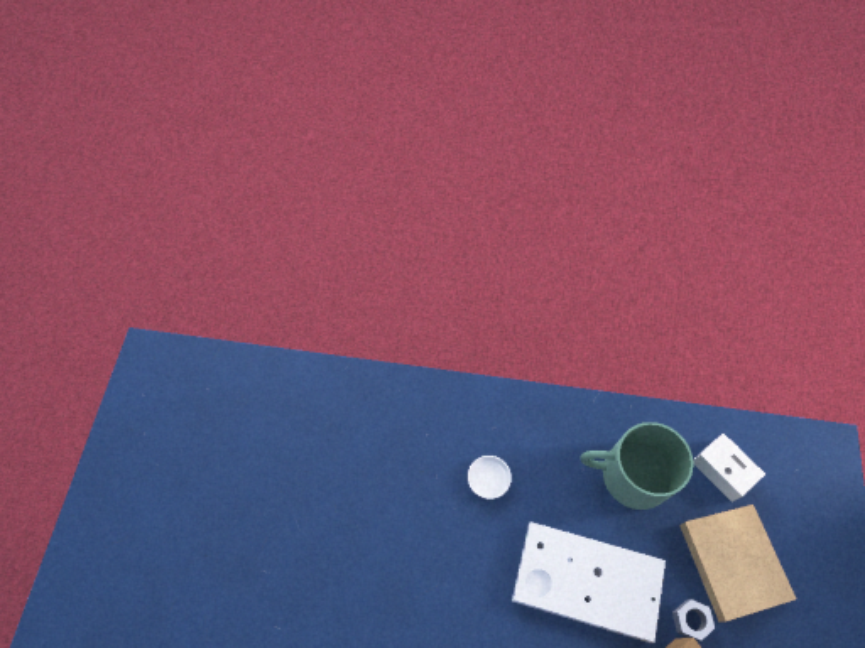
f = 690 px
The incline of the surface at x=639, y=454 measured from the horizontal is 1 deg.
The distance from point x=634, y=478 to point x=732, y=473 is 4.7 inches.
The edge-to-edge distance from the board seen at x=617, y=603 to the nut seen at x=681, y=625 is 0.8 inches.
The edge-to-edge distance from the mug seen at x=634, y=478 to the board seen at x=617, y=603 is 2.2 inches.
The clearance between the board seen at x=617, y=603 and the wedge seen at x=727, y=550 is 1.6 inches.
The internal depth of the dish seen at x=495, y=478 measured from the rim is 0.4 inches.
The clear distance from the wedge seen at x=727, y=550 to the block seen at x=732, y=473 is 0.4 inches.
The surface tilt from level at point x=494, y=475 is 1 deg.
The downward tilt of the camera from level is 64 deg.
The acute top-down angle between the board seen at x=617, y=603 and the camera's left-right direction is 16 deg.
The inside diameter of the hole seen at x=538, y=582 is 1.2 inches.
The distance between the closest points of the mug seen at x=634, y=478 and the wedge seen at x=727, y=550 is 1.3 inches.
